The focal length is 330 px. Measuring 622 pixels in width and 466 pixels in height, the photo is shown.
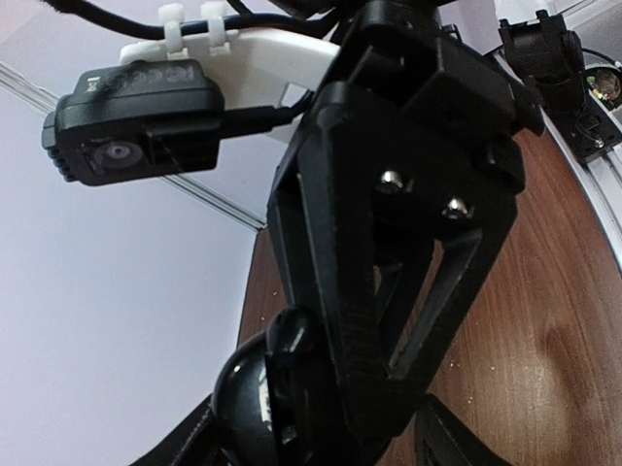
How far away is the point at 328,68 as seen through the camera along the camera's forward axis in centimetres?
9.0

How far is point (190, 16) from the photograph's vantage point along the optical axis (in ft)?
1.478

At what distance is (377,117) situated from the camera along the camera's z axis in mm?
76

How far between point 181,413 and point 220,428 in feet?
2.097

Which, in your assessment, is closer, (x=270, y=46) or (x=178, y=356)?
(x=270, y=46)

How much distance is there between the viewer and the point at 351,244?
0.241 feet

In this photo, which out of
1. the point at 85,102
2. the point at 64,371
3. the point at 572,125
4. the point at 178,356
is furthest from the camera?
the point at 178,356

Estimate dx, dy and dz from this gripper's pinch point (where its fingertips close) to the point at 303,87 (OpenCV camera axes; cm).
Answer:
(-0.6, -10.4, 0.6)

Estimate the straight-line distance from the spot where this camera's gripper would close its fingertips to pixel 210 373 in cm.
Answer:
65.7

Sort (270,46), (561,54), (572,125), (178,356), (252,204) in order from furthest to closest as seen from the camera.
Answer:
(252,204)
(178,356)
(572,125)
(561,54)
(270,46)

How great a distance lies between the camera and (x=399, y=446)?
0.322m

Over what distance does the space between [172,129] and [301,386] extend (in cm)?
7.4

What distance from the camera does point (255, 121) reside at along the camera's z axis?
0.096 metres

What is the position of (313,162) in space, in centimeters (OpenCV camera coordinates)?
(-0.1, -2.0, 7.9)

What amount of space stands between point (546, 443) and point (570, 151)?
32.7cm

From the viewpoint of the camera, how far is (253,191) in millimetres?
832

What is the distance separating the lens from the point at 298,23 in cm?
9.0

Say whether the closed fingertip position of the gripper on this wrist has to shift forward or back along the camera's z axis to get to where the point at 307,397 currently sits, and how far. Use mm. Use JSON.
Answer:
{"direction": "back", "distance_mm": 22}

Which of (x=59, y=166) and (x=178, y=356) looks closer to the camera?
(x=59, y=166)

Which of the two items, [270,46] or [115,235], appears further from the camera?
[115,235]

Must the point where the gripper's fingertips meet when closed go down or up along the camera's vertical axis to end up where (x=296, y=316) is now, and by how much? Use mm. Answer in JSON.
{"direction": "up", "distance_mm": 35}

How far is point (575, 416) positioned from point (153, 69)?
1.207 ft

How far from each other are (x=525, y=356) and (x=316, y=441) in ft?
0.966

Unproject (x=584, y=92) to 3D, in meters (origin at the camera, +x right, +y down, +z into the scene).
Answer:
(0.327, -0.186, 0.282)

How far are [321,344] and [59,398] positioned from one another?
25.15 inches

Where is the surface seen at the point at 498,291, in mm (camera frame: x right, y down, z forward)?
(199, 54, 326)

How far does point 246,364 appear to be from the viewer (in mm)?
76
